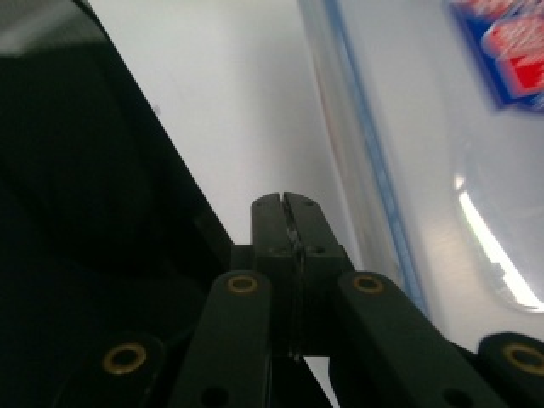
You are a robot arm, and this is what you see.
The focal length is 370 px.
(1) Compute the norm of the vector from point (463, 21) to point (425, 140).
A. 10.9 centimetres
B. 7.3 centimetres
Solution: B
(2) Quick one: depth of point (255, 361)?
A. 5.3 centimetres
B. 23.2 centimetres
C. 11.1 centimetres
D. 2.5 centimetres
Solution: A
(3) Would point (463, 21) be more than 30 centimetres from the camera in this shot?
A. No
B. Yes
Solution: A
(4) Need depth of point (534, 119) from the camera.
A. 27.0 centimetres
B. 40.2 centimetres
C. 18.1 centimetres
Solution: C
